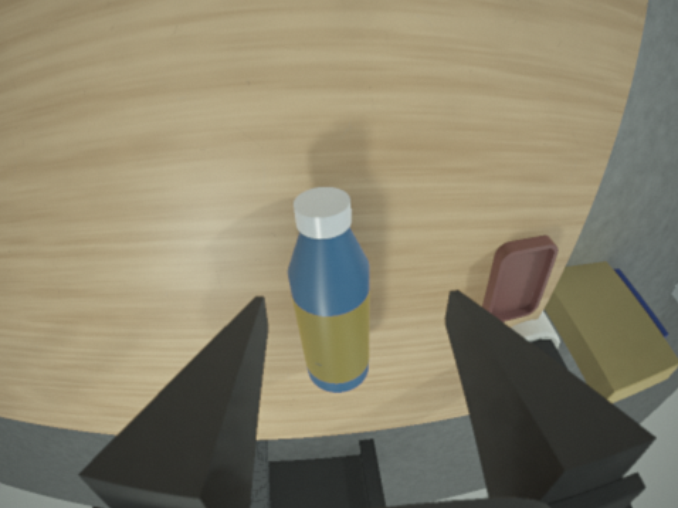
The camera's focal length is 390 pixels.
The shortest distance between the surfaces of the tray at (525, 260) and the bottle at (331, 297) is 10.3 cm.
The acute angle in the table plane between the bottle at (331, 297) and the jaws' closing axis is 87°.
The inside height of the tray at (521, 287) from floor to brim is 0.8 cm.
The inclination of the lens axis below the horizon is 49°.
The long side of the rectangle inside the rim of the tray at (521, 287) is 7.7 cm.
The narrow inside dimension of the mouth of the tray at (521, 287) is 4.6 cm.
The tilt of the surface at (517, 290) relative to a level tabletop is 0°.
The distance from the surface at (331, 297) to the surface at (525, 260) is 16.9 cm.
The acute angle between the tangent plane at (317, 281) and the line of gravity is 60°.
